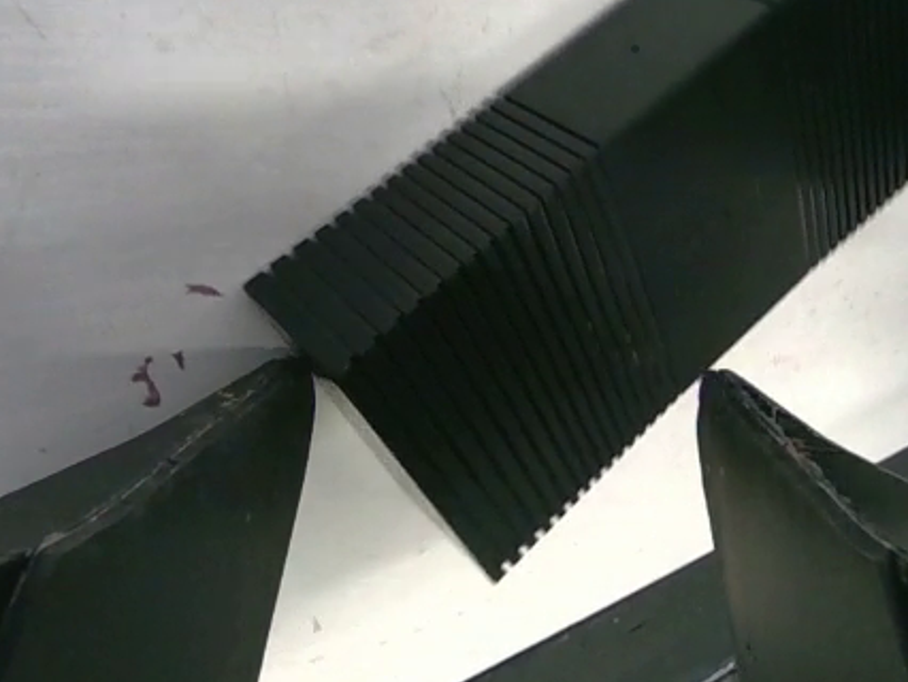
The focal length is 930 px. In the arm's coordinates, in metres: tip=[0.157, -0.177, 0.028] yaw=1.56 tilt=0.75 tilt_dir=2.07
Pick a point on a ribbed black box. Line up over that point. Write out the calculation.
Ribbed black box: at (514, 299)
Going straight down, the gripper lands at: (500, 382)
Error right in the picture: about 0.000 m
Error up in the picture: about 0.018 m
Picture right, in the arm's axes = (cos(yaw), sin(yaw)) = (cos(1.56), sin(1.56)) = (0.011, 1.000)
Picture up, in the arm's axes = (-sin(yaw), cos(yaw)) = (-1.000, 0.011)
Move = error right * picture right + error up * picture up = 0.000 * (0.011, 1.000) + 0.018 * (-1.000, 0.011) = (-0.018, 0.000) m
New position = tip + move = (0.157, -0.177) + (-0.018, 0.000) = (0.139, -0.177) m
Distance to move = sqrt((-0.018)^2 + 0.000^2) = 0.018 m
Lined up before moving (within 0.02 m)? 0.018 < 0.02, so yes
